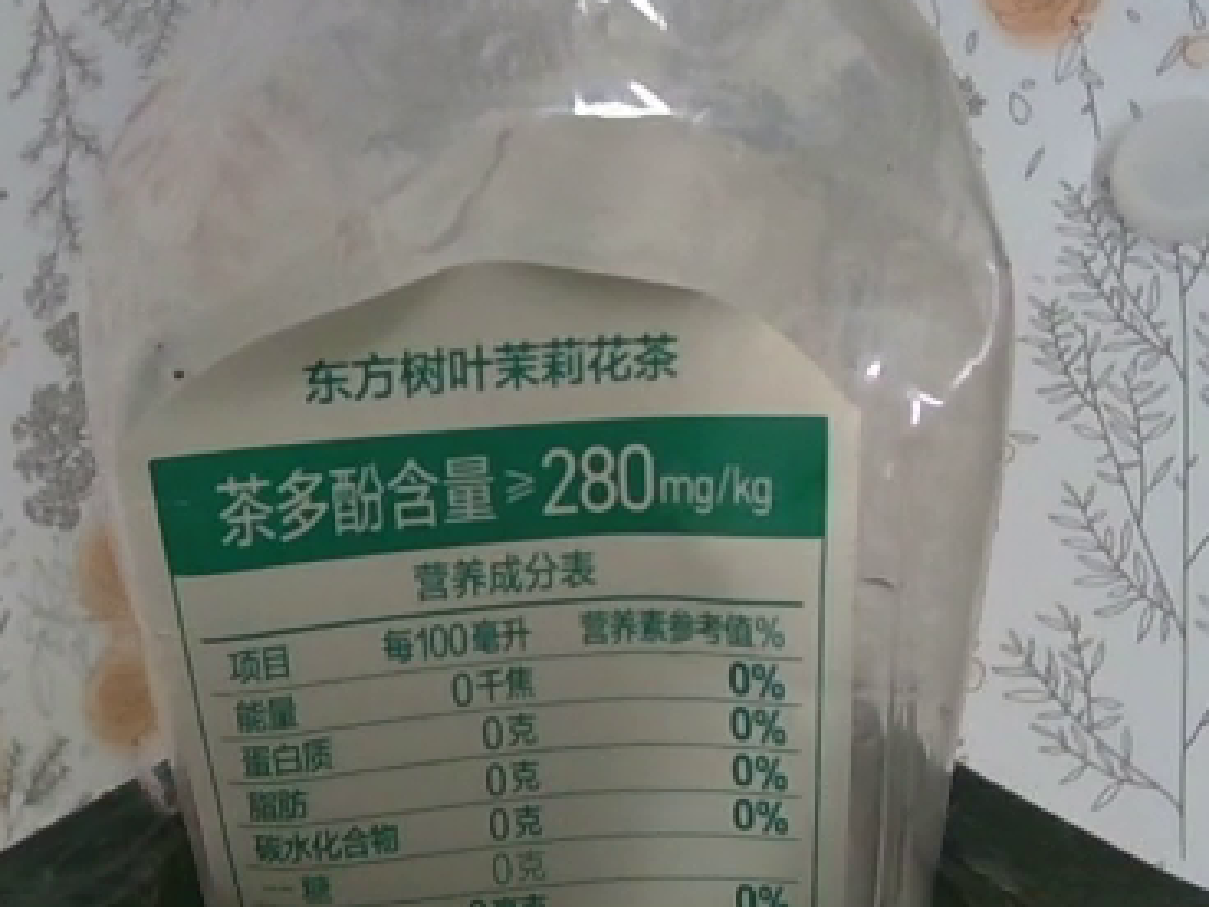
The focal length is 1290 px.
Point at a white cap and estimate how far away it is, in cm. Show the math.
Pixel: (1181, 175)
Endpoints: (1181, 100), (1181, 241)
Span in pixels = 241 − 100 = 141 px
Physical span ≈ 3.4 cm
Distance from the camera = focal length × physical span / span in pixels = 1290 × 3.4 / 141 = 31.1 cm
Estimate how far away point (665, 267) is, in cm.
7.4
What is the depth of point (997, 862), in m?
0.089
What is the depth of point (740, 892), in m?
0.084
